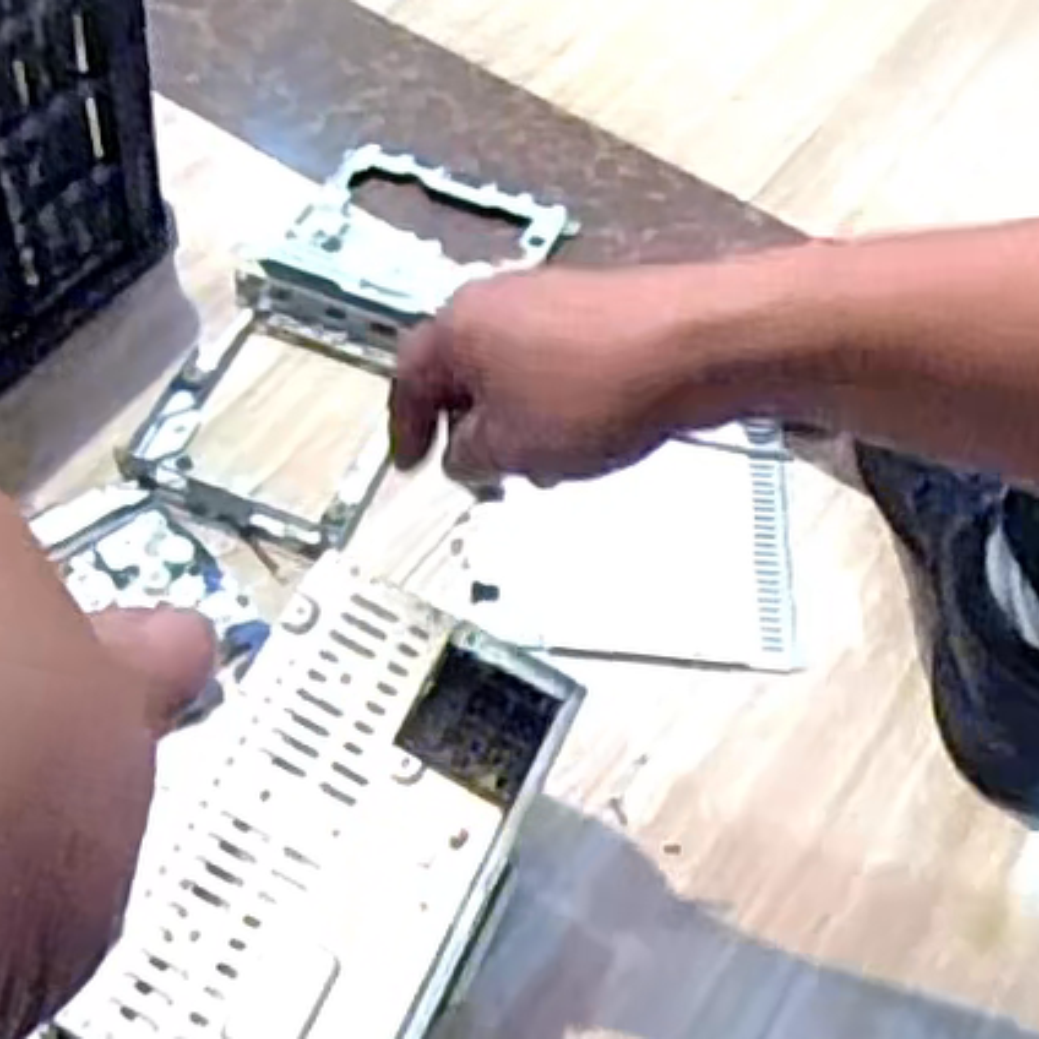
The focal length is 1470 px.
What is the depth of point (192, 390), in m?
0.772
